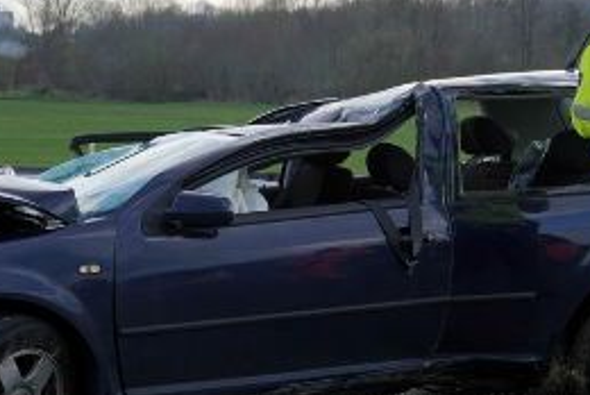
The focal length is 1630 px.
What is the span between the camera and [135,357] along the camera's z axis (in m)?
6.17

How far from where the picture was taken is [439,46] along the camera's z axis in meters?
64.2

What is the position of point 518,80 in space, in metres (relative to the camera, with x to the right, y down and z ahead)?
(0.96, -0.50, 7.11)

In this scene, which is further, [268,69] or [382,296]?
[268,69]

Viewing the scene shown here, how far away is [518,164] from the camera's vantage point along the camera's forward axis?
23.0 feet

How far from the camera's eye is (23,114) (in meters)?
64.9

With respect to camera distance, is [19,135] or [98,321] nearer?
[98,321]

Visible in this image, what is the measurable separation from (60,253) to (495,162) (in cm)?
198

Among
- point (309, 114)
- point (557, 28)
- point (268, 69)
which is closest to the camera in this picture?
point (309, 114)

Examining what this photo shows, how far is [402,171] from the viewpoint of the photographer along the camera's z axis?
6765 millimetres

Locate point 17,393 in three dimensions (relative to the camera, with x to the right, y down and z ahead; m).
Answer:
(-1.03, 0.73, 5.98)

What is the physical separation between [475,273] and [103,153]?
1.92 metres

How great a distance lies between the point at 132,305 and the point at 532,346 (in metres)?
1.69

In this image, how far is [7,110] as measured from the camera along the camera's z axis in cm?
6986

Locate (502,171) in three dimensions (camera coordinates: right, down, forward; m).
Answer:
(0.88, -0.11, 6.97)

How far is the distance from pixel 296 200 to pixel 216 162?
1.33ft

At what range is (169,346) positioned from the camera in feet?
20.4

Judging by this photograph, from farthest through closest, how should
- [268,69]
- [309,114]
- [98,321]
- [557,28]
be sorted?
1. [268,69]
2. [557,28]
3. [309,114]
4. [98,321]

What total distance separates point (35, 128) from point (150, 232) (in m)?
46.7

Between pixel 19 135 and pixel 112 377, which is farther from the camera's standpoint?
pixel 19 135

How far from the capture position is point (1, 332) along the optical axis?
5.93 metres

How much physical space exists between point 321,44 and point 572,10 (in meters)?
15.1

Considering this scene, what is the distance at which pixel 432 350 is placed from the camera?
6.63 metres
